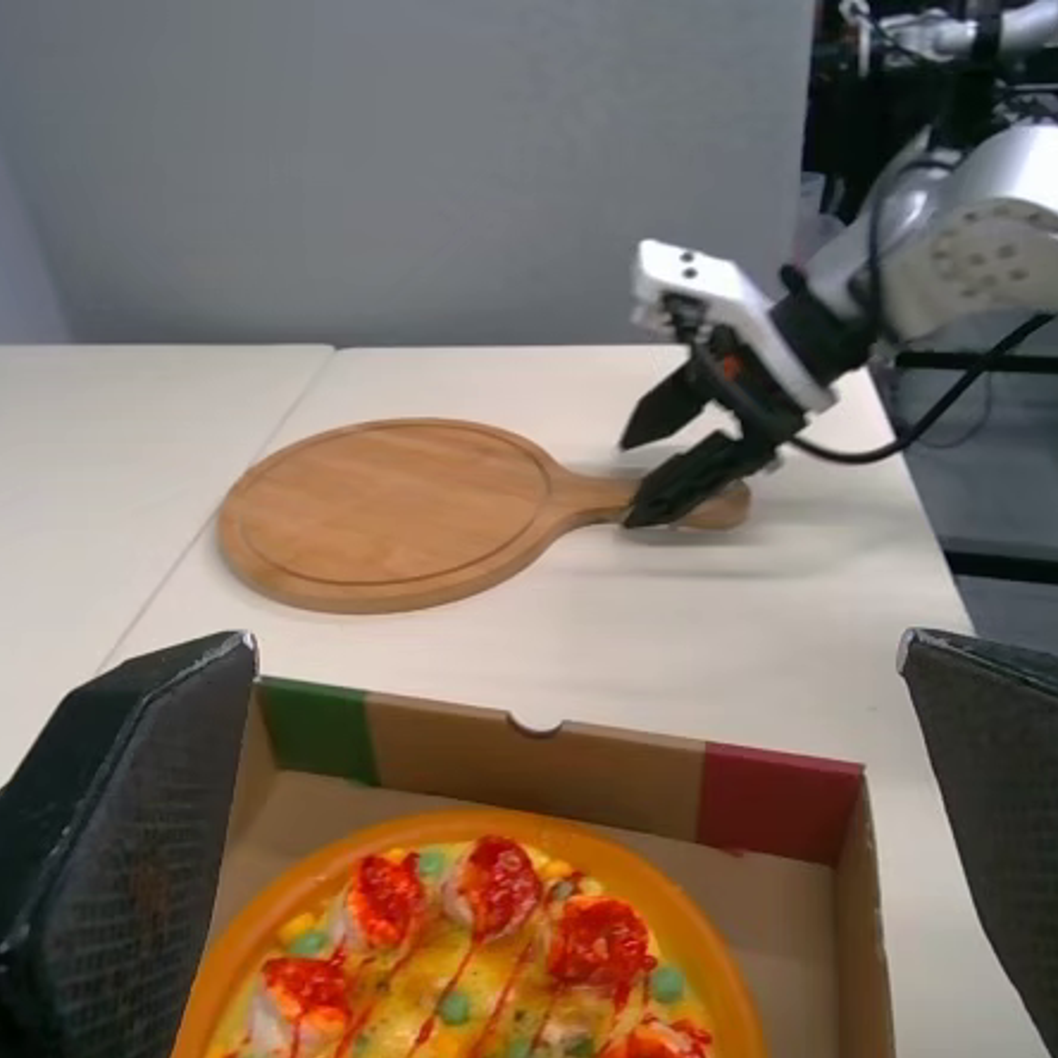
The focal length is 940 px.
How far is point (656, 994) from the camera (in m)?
0.269
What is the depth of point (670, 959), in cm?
27.9
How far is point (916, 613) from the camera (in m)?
0.428
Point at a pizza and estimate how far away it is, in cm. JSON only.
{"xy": [465, 994], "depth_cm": 27.3}
